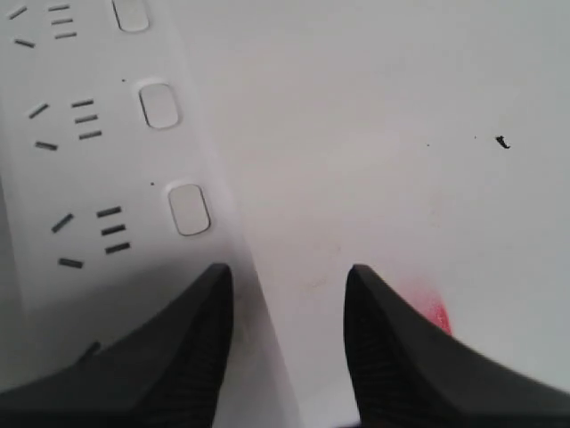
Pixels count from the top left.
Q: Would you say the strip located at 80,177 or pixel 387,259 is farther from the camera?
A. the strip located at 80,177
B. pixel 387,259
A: B
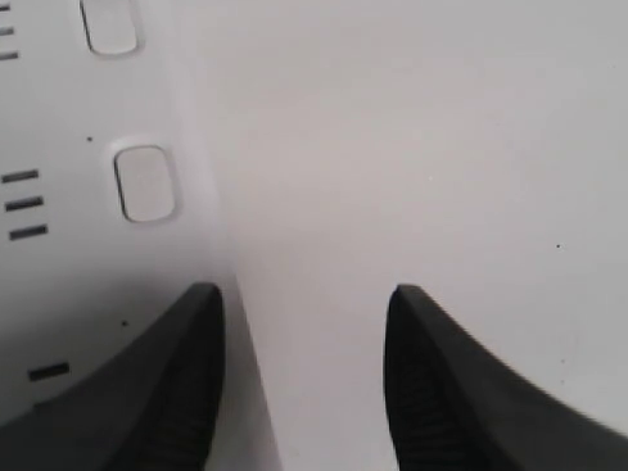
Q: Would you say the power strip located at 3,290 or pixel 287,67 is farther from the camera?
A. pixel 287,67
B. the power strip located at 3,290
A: A
